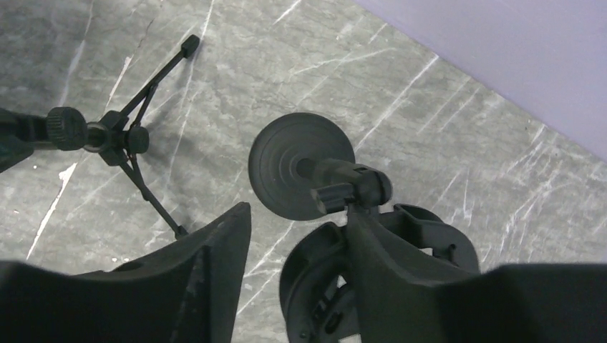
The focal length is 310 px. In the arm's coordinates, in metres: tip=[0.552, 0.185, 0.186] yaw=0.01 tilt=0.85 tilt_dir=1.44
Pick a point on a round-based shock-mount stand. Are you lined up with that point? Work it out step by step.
Round-based shock-mount stand: pixel (298, 162)
Where the gripper would land if it went straight down: (280, 184)
Gap right in the picture ~ 0.018 m
Gap up in the picture ~ 0.021 m
Picture right, in the arm's axes = (cos(yaw), sin(yaw)) = (cos(0.01), sin(0.01)) = (1.000, 0.010)
Picture up, in the arm's axes = (-sin(yaw), cos(yaw)) = (-0.010, 1.000)
Move = gap right * picture right + gap up * picture up = 0.018 * (1.000, 0.010) + 0.021 * (-0.010, 1.000) = (0.018, 0.021) m
Goal = tip + move = (0.552, 0.185) + (0.018, 0.021) = (0.570, 0.206) m
Length of the move = sqrt(0.018**2 + 0.021**2) = 0.028 m
Lined up (within 0.02 m)? 0.028 >= 0.02, so no
